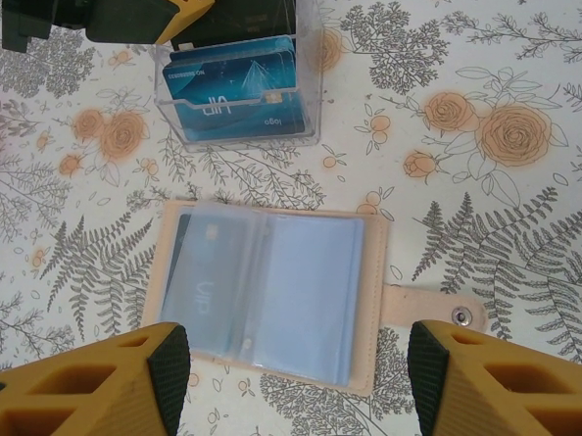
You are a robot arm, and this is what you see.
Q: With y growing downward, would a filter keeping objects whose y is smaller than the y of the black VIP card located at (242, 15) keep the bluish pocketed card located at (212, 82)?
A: no
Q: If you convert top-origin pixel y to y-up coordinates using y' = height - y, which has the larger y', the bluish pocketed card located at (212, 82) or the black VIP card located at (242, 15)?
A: the black VIP card
